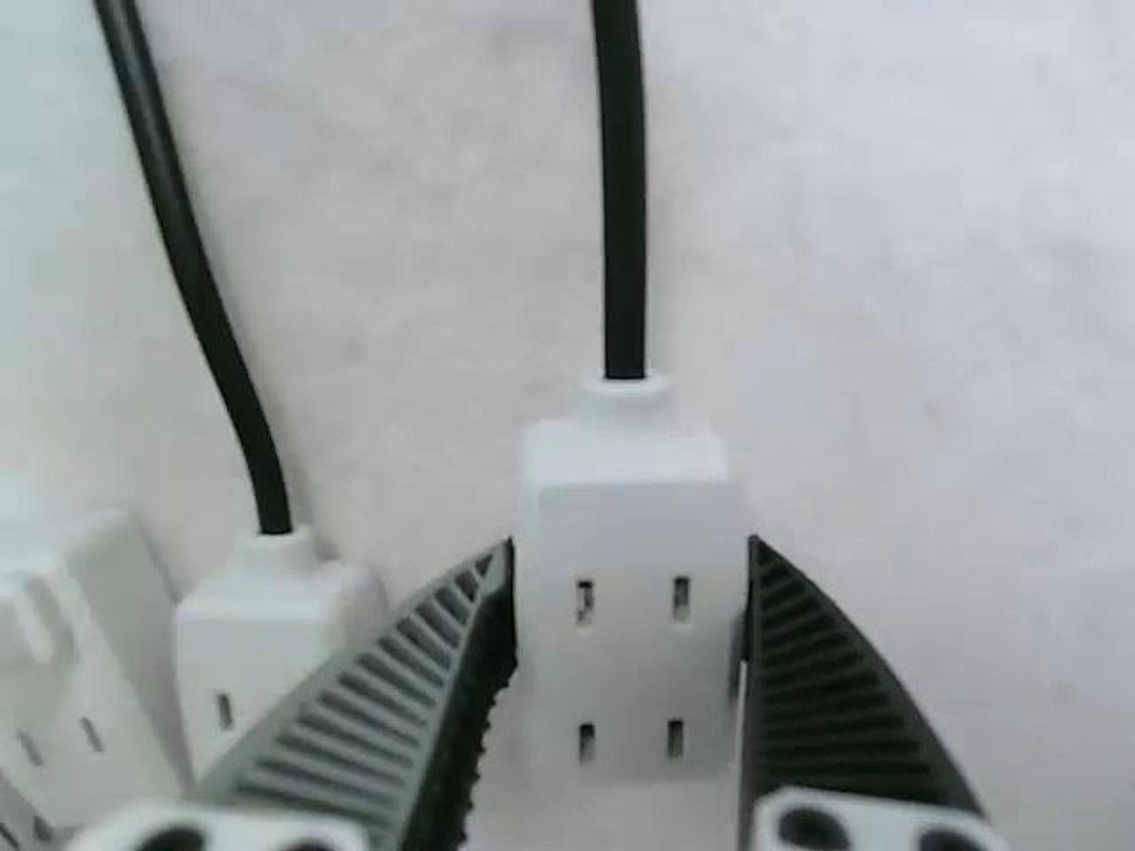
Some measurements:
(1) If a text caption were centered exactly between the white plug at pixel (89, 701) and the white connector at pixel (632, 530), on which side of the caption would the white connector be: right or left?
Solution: right
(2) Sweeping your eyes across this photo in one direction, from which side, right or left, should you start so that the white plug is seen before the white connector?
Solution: left
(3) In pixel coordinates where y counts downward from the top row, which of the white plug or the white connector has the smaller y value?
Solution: the white connector
